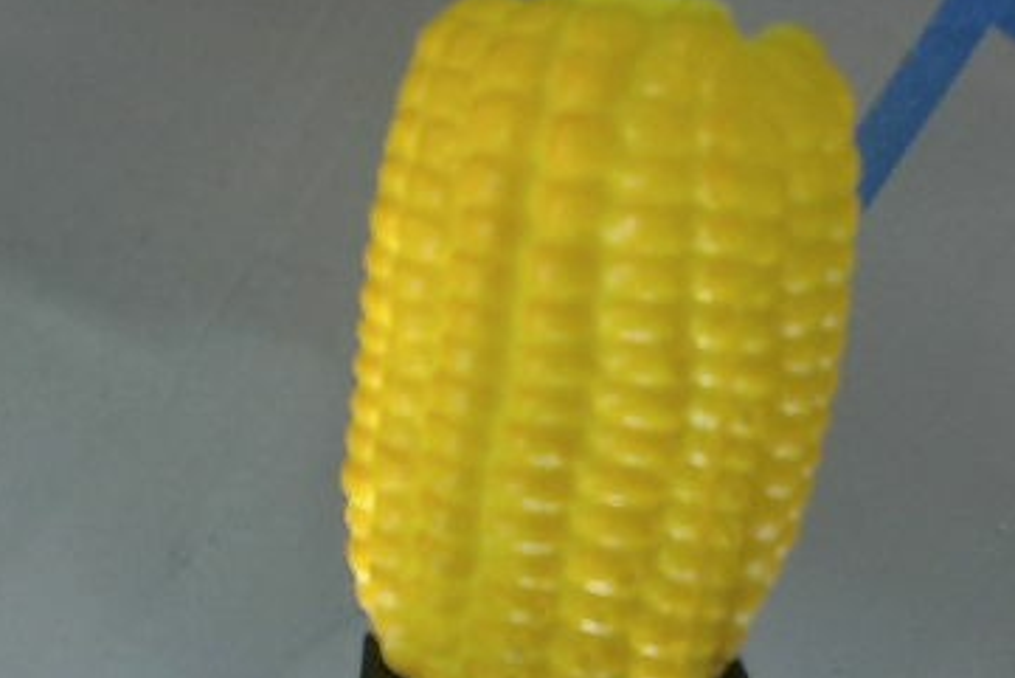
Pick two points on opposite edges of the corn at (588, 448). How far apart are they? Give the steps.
Physical size ≈ 4.8 cm
Opposite edges: (354, 421), (811, 474)
Size in pixels = √((811 − 354)² + (474 − 421)²) = 460 px
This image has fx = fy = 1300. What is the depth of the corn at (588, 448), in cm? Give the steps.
Distance = focal length × physical size ÷ size in pixels = 1300 × 4.8 ÷ 460 = 13.6 cm
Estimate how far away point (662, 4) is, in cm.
13.6
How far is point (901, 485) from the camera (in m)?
0.240
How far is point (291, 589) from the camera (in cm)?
23.0
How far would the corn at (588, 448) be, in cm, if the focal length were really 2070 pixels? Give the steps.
Distance = focal length × physical size ÷ size in pixels = 2070 × 4.8 ÷ 460 = 21.6 cm
